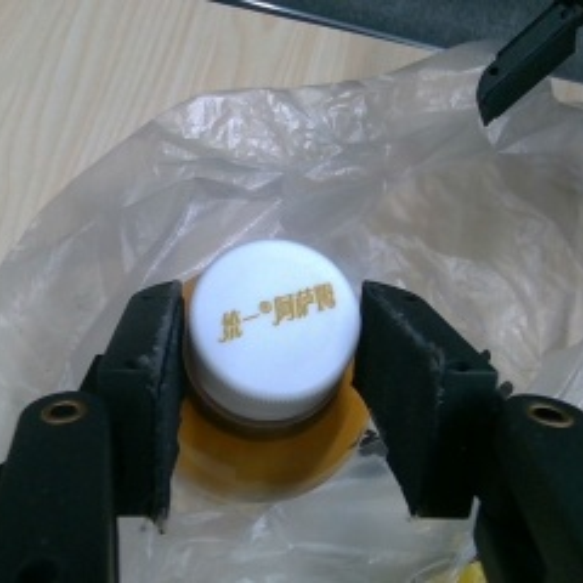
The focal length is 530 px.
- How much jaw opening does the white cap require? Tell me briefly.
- Around 2.9 cm across.
